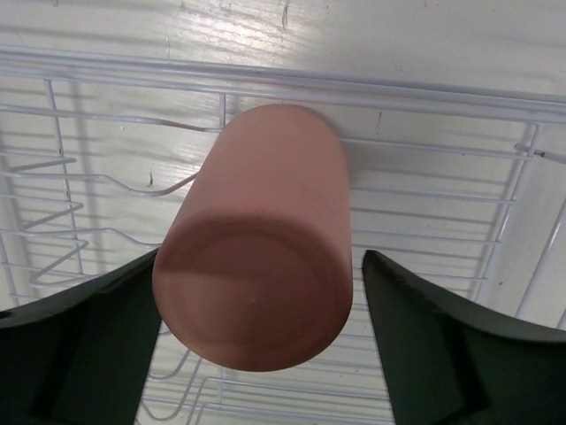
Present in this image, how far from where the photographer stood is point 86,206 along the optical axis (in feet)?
0.874

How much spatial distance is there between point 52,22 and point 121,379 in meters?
0.226

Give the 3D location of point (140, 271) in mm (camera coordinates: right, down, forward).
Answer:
(-48, 19, 116)

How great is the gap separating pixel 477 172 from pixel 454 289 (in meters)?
0.096

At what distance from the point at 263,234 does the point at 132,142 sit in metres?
0.190

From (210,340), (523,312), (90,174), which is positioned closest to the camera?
(210,340)

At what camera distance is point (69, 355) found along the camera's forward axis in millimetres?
78

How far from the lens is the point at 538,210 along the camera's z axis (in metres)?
0.242

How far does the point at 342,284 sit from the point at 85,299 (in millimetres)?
69

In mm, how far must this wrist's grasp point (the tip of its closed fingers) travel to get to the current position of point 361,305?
163

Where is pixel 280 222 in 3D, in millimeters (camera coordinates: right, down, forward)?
(0, 2, 92)

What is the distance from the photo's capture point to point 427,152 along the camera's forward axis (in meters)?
0.232

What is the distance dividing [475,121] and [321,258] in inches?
7.28

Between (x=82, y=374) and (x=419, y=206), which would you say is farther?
(x=419, y=206)

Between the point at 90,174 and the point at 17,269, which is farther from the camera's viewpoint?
the point at 17,269

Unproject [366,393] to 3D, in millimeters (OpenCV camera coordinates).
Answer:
(80, 169, 325)

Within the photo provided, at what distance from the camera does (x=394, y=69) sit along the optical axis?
0.699ft

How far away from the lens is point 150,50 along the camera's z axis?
219mm

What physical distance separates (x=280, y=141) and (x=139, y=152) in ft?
0.483

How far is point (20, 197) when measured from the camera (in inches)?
10.43

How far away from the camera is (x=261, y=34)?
21.0cm

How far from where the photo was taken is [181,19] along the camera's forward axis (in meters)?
0.210

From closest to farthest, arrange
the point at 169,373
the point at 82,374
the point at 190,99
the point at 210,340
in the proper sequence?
1. the point at 82,374
2. the point at 210,340
3. the point at 190,99
4. the point at 169,373

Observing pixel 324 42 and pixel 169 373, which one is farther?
pixel 169 373

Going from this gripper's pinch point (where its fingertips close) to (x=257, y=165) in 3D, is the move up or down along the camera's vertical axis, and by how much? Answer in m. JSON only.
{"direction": "up", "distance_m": 0.034}

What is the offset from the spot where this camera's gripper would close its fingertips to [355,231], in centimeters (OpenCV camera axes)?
(6.1, -0.5, 10.9)

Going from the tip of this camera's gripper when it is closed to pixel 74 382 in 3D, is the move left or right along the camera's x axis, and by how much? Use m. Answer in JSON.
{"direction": "left", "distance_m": 0.043}
